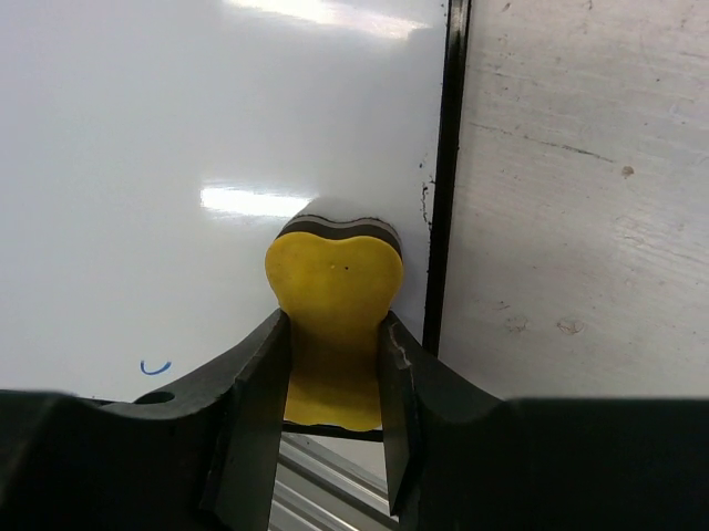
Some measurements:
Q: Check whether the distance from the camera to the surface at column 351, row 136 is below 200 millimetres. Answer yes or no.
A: Yes
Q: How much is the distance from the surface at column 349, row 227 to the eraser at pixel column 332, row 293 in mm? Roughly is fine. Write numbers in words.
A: Twenty-one millimetres
